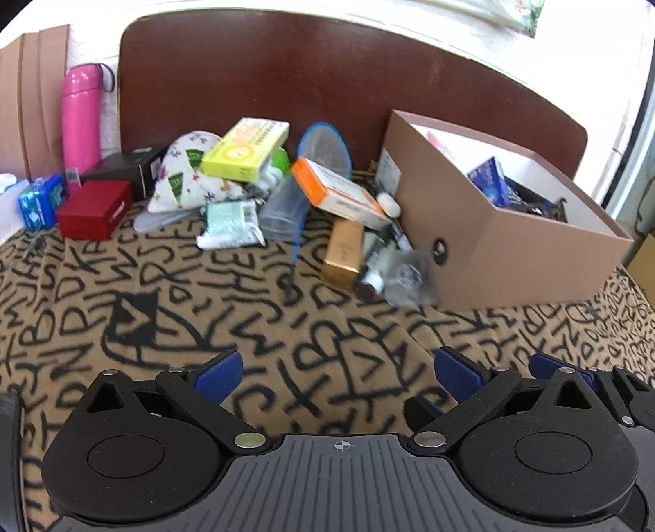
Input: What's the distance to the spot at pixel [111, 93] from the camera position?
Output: 11.3 in
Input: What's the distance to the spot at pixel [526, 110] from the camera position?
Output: 16.0 in
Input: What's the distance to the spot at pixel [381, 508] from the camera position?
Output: 1.6 in
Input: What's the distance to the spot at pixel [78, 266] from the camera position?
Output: 8.6 in
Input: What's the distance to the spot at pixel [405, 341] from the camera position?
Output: 9.4 in
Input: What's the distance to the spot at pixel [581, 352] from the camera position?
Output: 10.7 in
